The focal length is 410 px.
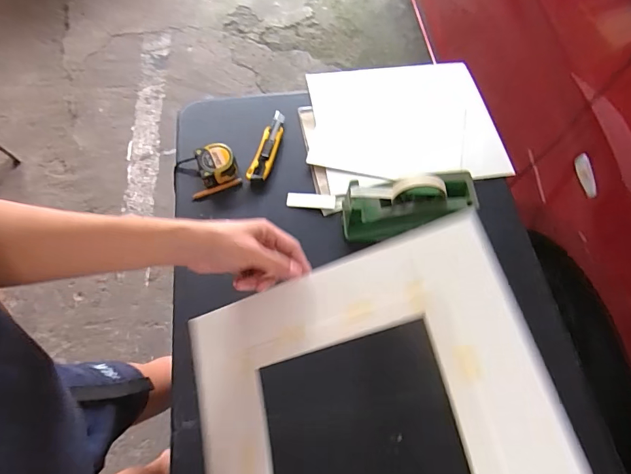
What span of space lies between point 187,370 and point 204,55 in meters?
1.851

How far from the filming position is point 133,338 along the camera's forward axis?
1324 mm

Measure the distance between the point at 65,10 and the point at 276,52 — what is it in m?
1.090

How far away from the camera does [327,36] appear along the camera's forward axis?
2.003m

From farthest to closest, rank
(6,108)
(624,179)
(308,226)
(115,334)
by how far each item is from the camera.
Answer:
(6,108) → (115,334) → (624,179) → (308,226)

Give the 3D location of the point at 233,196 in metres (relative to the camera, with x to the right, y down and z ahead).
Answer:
(-0.144, -0.071, 0.730)

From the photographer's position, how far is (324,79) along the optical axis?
857 mm

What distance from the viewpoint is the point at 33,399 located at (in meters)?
0.383

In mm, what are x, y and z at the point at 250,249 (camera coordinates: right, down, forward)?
(-70, 14, 449)

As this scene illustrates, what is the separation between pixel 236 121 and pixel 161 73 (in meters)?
1.304

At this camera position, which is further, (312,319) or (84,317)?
(84,317)

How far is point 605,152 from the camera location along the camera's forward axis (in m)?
1.022

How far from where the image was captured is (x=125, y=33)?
6.680 feet

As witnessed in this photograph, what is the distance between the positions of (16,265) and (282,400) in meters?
0.363

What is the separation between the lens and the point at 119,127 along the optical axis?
1.725 meters

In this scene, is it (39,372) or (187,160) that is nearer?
(39,372)

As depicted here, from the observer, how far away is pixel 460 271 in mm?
401

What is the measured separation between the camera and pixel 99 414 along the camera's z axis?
575mm

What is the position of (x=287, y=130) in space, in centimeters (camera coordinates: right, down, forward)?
(-5.4, -20.4, 79.3)

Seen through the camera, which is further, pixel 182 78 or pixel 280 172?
pixel 182 78

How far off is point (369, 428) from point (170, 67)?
1804 mm

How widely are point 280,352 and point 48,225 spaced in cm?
26.5

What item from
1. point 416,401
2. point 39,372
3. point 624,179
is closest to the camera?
point 39,372
